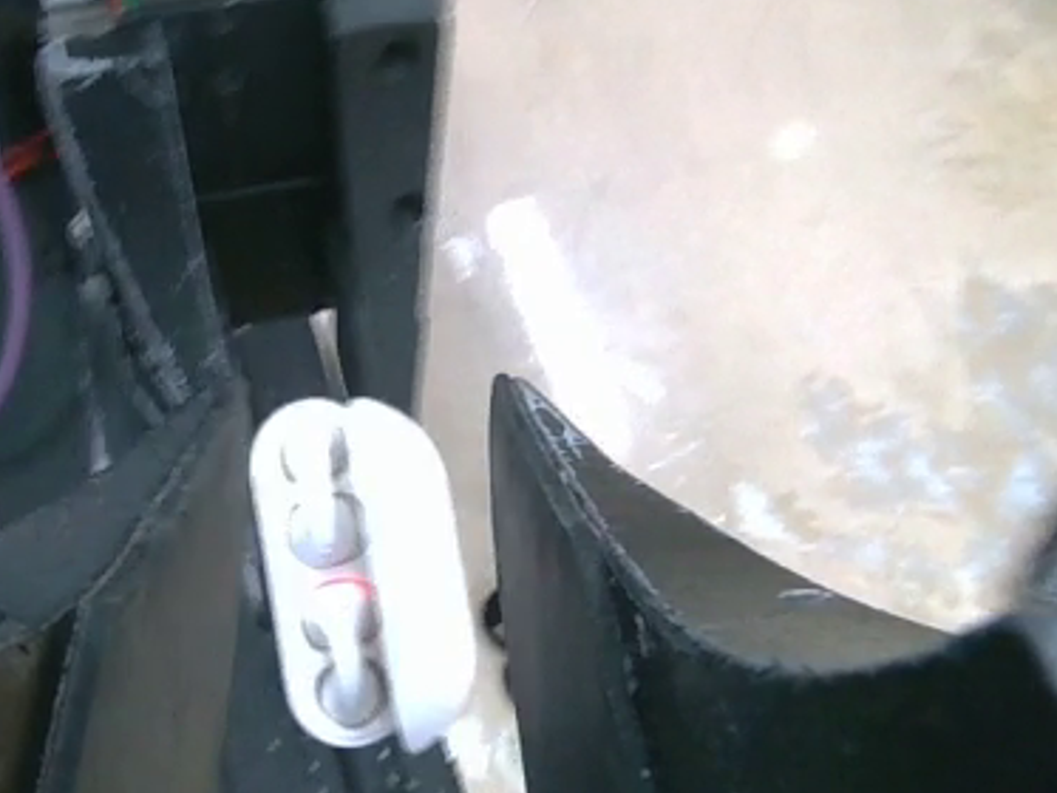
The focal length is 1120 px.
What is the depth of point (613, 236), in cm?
48.5
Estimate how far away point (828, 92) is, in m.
0.506
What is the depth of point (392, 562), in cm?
20.2
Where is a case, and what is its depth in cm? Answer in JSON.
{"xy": [412, 562], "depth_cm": 20.2}
